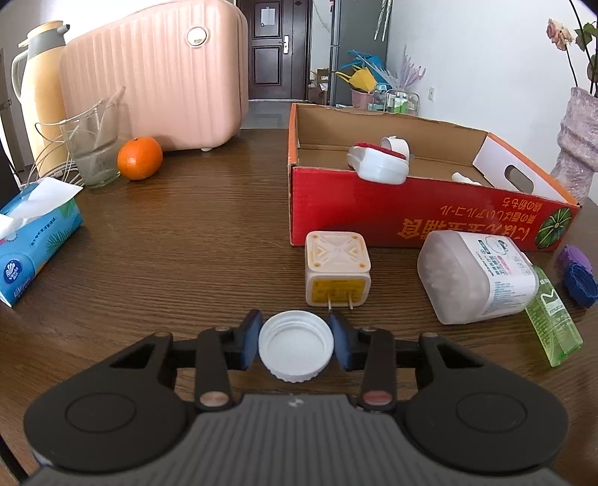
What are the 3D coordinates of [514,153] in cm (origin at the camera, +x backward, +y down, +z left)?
(-30.2, -14.3, -32.3)

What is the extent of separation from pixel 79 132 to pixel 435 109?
1782 mm

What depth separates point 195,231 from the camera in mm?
245

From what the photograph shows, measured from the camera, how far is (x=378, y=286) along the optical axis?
199mm

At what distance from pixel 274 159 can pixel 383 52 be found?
2.79 m

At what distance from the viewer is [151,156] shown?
0.31 meters

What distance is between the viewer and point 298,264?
0.704 ft

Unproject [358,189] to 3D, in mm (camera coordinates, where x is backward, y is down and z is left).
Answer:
(-189, -42, -43)

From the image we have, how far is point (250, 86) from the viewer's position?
3997mm

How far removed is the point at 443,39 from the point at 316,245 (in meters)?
1.82

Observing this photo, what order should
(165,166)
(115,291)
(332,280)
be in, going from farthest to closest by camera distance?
(165,166) > (115,291) > (332,280)

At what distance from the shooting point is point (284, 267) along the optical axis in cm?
21.2

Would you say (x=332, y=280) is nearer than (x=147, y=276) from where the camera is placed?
Yes

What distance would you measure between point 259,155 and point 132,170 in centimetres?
17.6

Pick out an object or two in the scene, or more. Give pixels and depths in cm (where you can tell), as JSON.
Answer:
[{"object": "glass jug", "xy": [93, 145]}, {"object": "white screw cap", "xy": [296, 346], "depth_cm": 13.7}, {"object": "thermos", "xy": [39, 89]}, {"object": "cream plug adapter", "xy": [337, 272], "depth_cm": 16.5}, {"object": "pink suitcase", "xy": [157, 82], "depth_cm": 29.8}, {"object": "tissue pack", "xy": [34, 242]}]

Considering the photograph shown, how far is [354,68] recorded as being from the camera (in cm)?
218.3

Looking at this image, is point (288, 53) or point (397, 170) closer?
point (397, 170)

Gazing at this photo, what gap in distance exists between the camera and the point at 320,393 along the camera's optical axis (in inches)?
5.35
